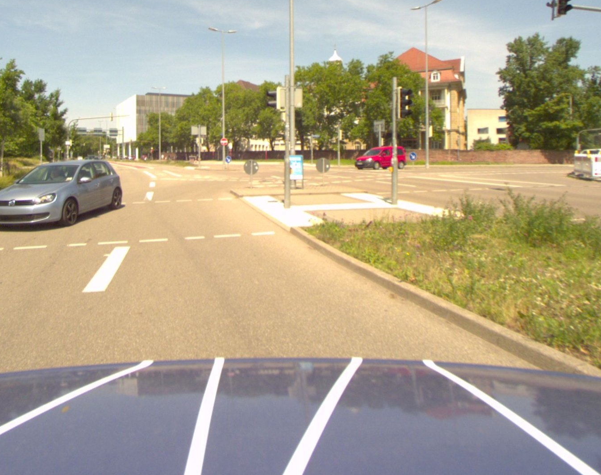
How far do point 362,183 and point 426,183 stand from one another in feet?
9.00

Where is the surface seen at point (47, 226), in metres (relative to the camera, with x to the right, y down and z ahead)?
(-5.24, -0.16, 7.68)

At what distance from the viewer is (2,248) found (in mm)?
6926

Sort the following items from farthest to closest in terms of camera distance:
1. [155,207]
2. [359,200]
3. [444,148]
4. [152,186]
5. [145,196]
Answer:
1. [444,148]
2. [152,186]
3. [145,196]
4. [359,200]
5. [155,207]

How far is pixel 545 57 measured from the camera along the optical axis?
77.2 meters

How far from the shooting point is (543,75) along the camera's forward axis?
242ft

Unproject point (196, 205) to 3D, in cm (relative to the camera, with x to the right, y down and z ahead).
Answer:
(-337, -99, 1262)

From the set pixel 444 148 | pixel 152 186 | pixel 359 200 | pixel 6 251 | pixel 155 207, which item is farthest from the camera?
pixel 444 148

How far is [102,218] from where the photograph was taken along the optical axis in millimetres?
10037

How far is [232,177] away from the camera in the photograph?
25.9m

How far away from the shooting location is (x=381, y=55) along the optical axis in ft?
228

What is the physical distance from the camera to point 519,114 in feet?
258

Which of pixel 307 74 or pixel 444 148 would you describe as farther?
pixel 444 148

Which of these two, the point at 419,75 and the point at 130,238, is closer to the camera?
the point at 130,238

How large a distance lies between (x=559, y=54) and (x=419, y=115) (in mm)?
27839

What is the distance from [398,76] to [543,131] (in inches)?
985

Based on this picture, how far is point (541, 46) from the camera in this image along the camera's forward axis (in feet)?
253

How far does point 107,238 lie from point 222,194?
26.6ft

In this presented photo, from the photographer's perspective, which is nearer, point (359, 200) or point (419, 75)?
point (359, 200)

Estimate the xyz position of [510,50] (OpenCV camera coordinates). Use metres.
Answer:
(37.08, -34.10, 77.35)

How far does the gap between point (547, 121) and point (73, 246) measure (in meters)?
81.0

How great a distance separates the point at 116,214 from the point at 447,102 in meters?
79.4

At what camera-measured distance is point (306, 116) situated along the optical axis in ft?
195
